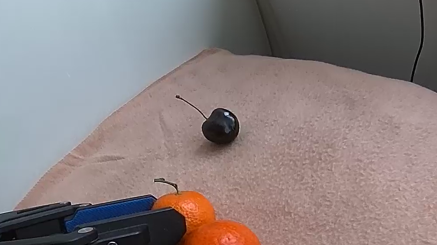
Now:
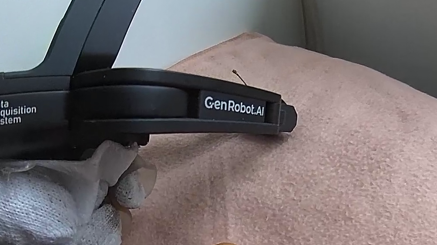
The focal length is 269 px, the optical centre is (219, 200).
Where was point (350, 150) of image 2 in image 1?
[293, 147]
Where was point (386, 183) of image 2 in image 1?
[327, 173]
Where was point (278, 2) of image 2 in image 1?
[234, 13]
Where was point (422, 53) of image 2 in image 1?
[379, 34]
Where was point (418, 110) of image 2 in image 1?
[366, 94]
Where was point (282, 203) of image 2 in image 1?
[228, 208]
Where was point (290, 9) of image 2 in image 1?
[247, 17]
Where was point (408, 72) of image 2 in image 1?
[370, 56]
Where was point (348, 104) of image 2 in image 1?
[294, 102]
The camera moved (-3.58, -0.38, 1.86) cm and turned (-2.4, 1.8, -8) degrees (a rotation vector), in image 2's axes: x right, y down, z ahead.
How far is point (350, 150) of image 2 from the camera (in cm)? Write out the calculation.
Match in image 1: (293, 147)
Lens distortion: too large to triangulate
Estimated depth ≈ 15.9 cm
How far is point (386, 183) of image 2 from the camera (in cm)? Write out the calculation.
Match in image 1: (327, 173)
Lens distortion: too large to triangulate
Estimated depth ≈ 13.7 cm
